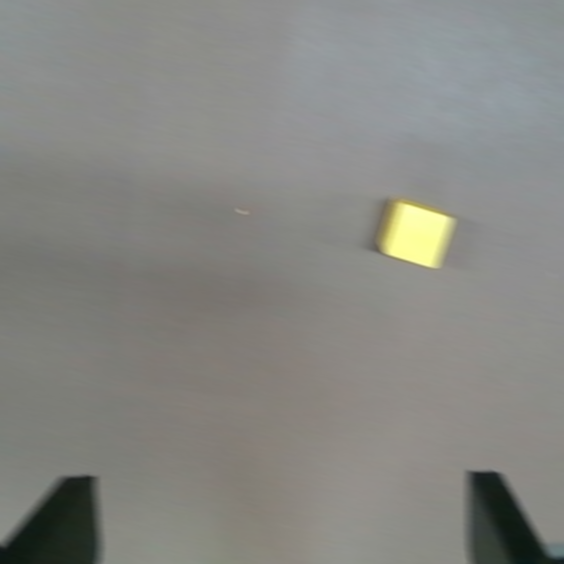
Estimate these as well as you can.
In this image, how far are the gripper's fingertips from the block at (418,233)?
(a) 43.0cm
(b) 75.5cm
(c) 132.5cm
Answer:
(a)
